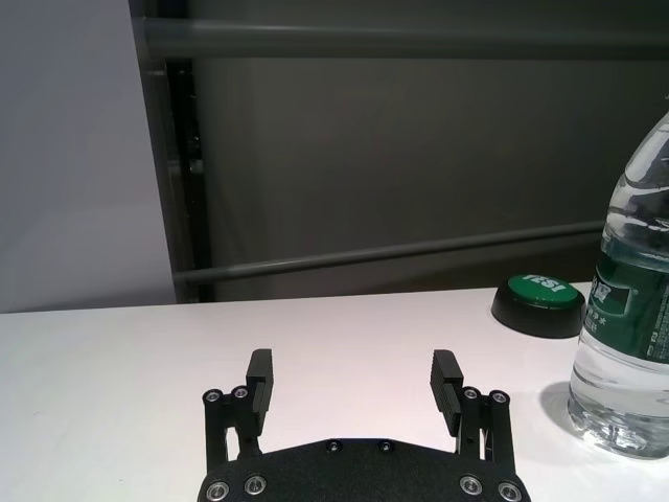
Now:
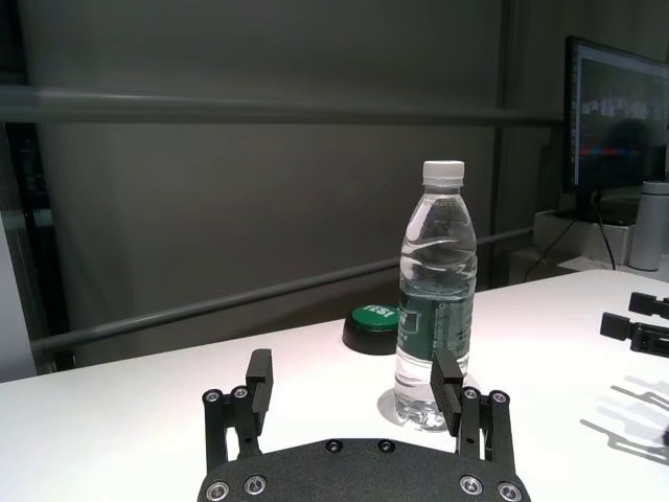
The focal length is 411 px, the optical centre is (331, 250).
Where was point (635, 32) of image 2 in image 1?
out of view
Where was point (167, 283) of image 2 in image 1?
[299, 232]
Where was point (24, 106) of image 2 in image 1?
[178, 41]
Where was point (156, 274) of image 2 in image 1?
[289, 221]
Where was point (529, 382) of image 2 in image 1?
out of view
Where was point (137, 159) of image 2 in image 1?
[278, 102]
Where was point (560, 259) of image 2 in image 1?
out of view
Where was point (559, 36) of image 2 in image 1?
out of view
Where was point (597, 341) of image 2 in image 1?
out of view
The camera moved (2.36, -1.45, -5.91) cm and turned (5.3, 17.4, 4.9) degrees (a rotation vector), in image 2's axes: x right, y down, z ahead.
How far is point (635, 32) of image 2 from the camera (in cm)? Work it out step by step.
Match in image 1: out of view, so can't triangulate
Depth by eye ~ 148.2 cm
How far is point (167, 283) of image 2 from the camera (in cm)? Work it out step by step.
Match in image 1: (299, 232)
Lens distortion: small
Without the rotation = (299, 232) rotated by (-5.3, -17.4, -4.9) degrees = (166, 279)
Shift in y = 279 - 283 = -4 px, too small to triangulate
Depth by eye ~ 87.1 cm
